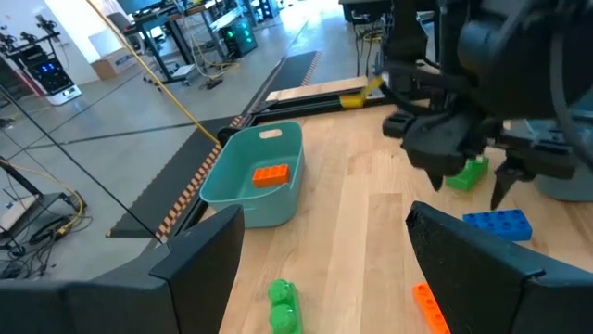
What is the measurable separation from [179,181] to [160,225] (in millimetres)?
482

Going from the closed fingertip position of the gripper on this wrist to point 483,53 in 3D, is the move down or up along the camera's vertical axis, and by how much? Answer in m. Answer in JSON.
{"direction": "up", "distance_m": 0.090}

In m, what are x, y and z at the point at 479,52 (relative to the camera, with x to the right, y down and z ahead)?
(0.111, -0.072, 0.182)

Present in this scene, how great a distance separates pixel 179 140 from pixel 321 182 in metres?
2.783

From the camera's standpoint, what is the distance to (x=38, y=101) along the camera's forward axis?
536.4 centimetres

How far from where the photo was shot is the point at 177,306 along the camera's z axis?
0.202 ft

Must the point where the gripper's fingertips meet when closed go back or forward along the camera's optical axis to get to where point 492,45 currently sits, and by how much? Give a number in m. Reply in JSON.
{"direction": "forward", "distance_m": 0.065}

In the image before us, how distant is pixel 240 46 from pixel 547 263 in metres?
5.268

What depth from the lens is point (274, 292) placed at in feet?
1.124

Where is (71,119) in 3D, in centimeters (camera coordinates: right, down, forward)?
(-364.6, -81.4, 476.4)

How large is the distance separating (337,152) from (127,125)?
3976 mm

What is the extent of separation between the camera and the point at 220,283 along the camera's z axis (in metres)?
0.084

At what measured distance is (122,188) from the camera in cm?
254.7

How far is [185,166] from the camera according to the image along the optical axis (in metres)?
2.533

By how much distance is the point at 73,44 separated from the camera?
5.292 metres

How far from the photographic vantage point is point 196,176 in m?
2.338

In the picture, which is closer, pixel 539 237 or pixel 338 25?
pixel 539 237

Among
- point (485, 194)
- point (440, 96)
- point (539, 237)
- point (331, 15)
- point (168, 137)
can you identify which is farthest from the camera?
point (331, 15)

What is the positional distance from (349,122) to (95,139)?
409.6 cm

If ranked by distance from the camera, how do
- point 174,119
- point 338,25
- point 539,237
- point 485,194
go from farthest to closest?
1. point 338,25
2. point 174,119
3. point 485,194
4. point 539,237

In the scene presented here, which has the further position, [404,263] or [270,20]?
[270,20]

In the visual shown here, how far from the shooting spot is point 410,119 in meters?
0.330

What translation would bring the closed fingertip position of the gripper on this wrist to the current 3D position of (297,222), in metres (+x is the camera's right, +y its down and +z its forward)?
(-0.012, 0.063, 0.361)

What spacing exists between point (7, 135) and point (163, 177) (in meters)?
3.424

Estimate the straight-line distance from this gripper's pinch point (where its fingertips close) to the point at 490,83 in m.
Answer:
0.151

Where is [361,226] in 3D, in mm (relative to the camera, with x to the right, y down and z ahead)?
(90, 81, 429)
